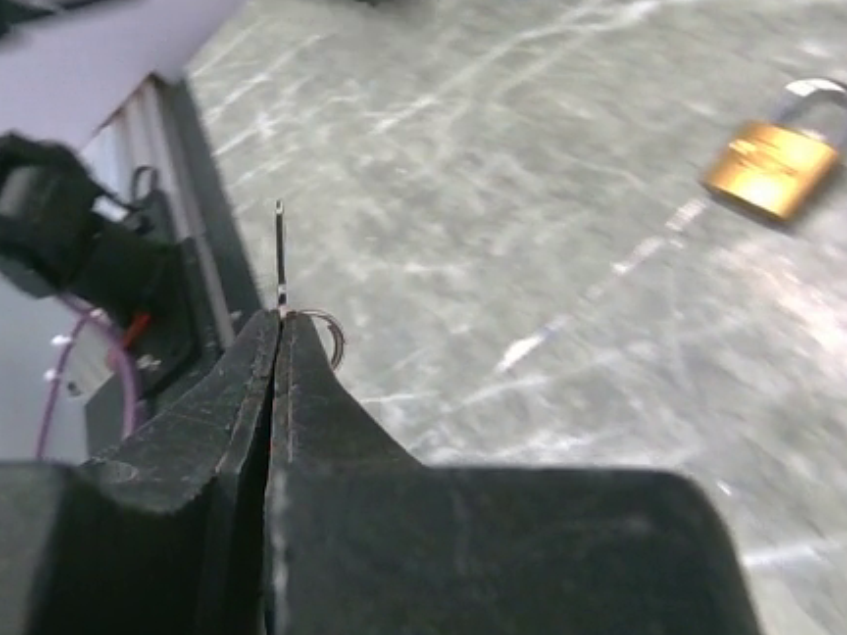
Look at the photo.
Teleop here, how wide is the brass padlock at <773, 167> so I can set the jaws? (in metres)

Approx. 0.032 m

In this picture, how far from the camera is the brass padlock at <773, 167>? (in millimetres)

Approx. 281 mm

